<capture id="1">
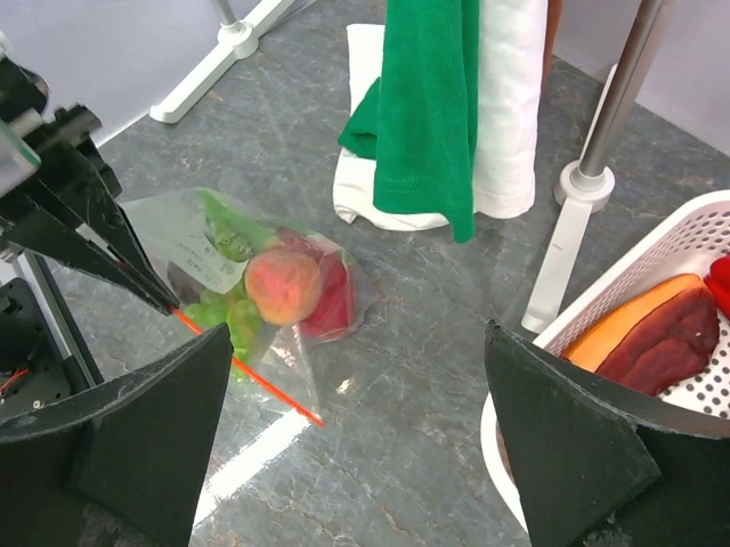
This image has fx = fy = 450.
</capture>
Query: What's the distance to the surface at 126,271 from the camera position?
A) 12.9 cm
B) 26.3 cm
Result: B) 26.3 cm
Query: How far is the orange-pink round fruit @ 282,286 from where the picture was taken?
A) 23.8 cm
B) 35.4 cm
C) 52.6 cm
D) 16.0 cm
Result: B) 35.4 cm
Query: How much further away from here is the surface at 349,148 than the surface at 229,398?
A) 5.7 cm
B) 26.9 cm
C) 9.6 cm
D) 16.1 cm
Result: C) 9.6 cm
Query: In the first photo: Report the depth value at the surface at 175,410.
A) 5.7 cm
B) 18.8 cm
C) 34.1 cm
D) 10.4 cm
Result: D) 10.4 cm
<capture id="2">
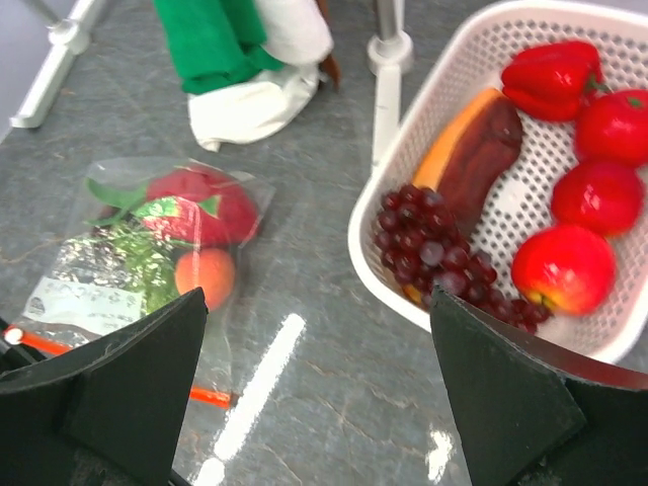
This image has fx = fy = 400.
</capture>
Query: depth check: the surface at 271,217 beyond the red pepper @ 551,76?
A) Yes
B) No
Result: A) Yes
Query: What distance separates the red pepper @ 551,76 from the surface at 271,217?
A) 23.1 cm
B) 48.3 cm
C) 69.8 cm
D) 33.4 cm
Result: D) 33.4 cm
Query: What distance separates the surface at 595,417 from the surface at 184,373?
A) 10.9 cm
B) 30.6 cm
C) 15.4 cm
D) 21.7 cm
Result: A) 10.9 cm
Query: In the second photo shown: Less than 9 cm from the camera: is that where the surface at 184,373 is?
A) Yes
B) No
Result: B) No
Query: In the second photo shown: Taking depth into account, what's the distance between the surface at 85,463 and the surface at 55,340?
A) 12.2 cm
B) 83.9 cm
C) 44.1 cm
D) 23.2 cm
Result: C) 44.1 cm
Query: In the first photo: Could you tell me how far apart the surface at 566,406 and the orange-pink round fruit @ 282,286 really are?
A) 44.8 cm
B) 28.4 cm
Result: B) 28.4 cm
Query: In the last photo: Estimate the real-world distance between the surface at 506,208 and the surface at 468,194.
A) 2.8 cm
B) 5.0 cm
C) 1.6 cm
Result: B) 5.0 cm
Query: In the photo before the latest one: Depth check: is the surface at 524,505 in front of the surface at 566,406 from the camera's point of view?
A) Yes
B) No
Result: B) No
